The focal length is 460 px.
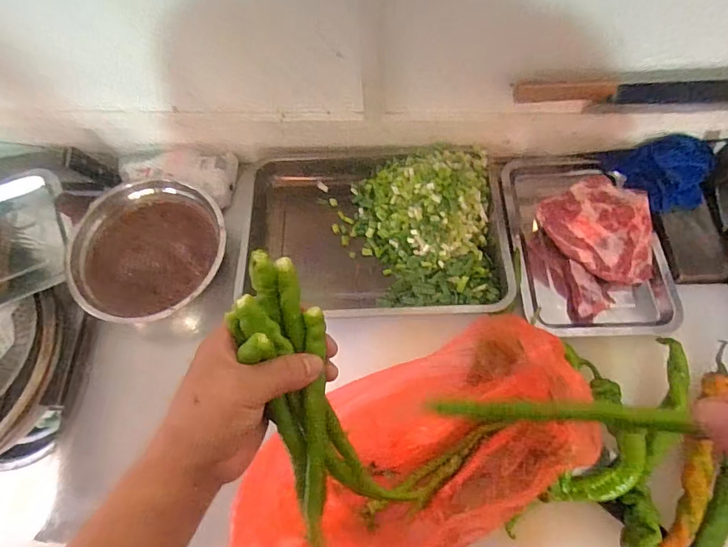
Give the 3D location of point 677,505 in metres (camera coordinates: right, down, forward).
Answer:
(0.364, 0.268, 0.536)

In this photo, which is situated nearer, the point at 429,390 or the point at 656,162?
the point at 429,390

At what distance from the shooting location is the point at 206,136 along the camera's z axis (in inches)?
29.50

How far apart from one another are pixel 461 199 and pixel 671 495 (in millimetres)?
450

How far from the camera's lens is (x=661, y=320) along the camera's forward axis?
2.098 feet

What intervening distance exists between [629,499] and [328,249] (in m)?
0.510

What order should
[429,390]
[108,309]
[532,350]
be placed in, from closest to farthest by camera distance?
1. [532,350]
2. [429,390]
3. [108,309]

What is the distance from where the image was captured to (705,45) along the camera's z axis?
0.564m

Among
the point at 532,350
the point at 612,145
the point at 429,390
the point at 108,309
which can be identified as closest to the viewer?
the point at 532,350

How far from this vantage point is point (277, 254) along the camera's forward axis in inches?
28.54

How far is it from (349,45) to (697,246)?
57.5 cm

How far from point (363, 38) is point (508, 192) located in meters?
0.330

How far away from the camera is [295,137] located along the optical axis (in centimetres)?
73.7

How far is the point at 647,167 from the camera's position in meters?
0.712

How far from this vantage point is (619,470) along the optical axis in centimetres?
53.2

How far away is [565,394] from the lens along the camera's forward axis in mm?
520

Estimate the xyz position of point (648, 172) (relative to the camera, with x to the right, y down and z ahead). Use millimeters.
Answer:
(438, -155, 712)

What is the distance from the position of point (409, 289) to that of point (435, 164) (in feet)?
0.650

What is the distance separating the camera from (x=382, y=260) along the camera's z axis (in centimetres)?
71.4

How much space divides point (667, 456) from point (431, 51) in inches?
23.02

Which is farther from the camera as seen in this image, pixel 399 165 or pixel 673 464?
pixel 399 165

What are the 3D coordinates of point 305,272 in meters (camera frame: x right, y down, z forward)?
(-0.090, -0.002, 0.714)

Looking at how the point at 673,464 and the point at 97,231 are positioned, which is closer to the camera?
the point at 673,464
